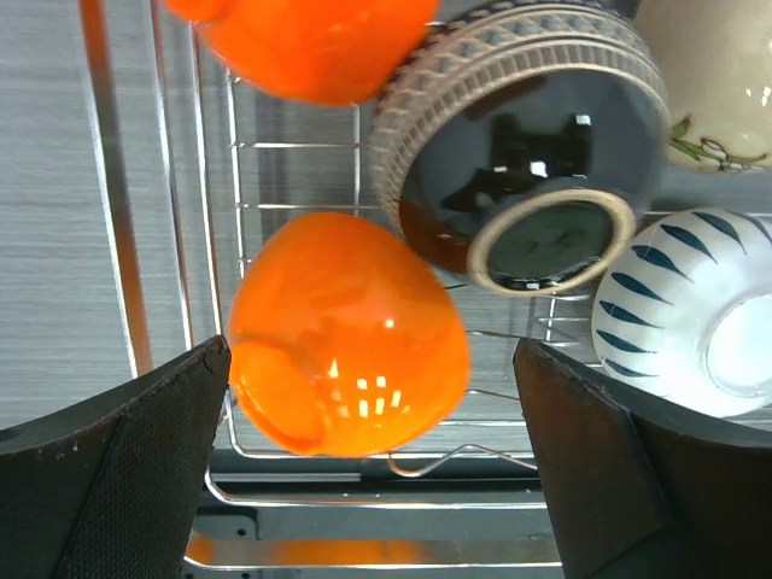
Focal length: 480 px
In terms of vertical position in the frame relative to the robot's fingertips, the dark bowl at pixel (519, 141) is further up.
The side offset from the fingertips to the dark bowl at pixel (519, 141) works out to 4 cm to the right.
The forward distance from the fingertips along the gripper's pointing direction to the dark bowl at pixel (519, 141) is 4 cm.
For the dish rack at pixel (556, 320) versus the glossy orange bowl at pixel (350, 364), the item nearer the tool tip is the glossy orange bowl.
